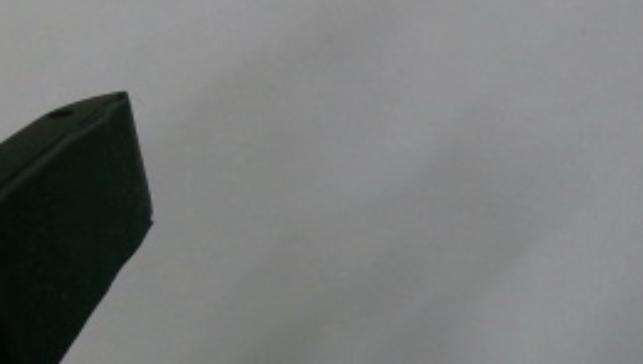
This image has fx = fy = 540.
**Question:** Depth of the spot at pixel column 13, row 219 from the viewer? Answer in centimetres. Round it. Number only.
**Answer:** 7

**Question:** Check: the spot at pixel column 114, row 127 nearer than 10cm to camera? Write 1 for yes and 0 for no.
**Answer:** 1

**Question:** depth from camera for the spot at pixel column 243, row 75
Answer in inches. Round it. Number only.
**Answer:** 8

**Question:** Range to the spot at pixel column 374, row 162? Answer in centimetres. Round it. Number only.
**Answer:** 18

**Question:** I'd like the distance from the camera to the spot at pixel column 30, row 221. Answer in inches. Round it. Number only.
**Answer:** 3

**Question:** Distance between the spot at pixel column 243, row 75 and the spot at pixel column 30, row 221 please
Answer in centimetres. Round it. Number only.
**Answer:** 14

